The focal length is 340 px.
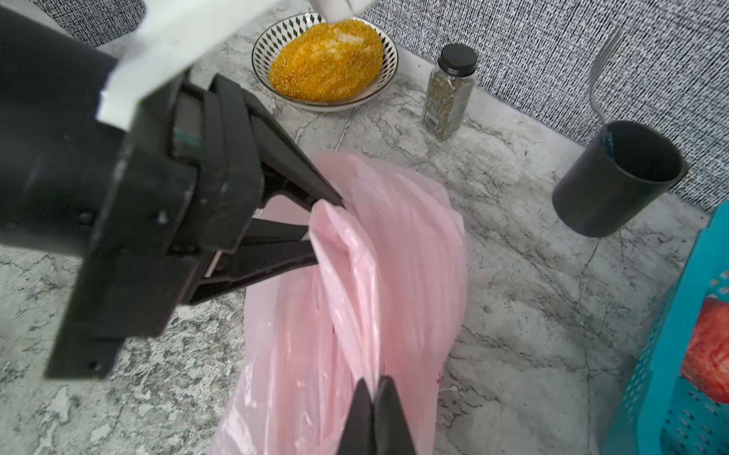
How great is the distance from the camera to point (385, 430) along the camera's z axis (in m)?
0.07

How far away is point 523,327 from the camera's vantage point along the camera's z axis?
1.110 ft

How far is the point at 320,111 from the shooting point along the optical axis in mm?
449

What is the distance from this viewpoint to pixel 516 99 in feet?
1.69

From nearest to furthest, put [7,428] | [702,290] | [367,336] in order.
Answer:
[367,336] < [702,290] < [7,428]

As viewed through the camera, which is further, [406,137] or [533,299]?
[406,137]

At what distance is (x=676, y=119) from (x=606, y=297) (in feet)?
0.77

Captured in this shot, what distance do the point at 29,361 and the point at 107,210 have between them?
1.173ft

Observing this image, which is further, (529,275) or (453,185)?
(453,185)

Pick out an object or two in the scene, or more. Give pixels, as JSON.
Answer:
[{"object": "bag", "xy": [407, 237]}]

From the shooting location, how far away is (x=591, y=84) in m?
0.41

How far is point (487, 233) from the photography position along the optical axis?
0.39m

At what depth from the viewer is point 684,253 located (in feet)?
1.25

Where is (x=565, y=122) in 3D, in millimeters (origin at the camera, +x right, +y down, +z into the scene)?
(284, -138, 460)

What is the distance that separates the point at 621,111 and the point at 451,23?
271mm

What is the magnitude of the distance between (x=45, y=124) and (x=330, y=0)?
7.5 centimetres

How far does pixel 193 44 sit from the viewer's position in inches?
3.19

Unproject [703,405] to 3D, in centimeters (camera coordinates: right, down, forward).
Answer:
(30.5, 14.9, 30.2)
